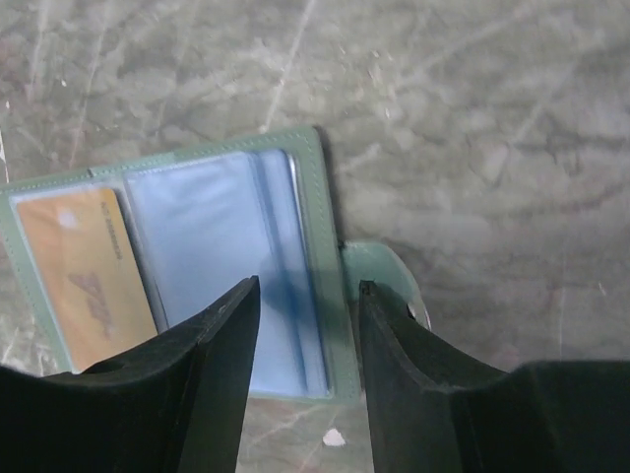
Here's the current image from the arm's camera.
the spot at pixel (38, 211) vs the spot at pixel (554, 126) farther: spot at pixel (38, 211)
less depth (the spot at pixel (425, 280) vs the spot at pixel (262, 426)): spot at pixel (425, 280)
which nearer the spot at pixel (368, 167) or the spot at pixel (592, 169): spot at pixel (592, 169)
